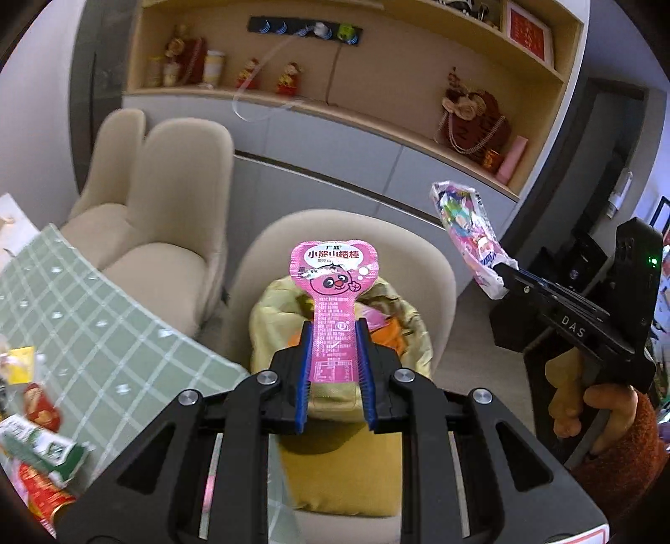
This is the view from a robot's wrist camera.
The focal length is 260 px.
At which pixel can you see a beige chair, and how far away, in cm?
(435,268), 40.4 centimetres

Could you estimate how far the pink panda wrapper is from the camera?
12.0 centimetres

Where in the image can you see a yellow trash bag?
(267,318)

